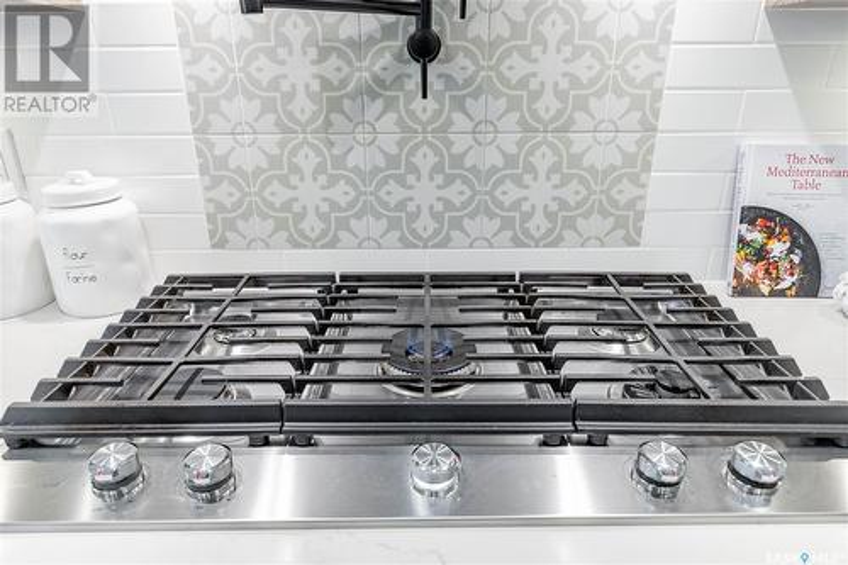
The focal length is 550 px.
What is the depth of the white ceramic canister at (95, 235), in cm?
85.2
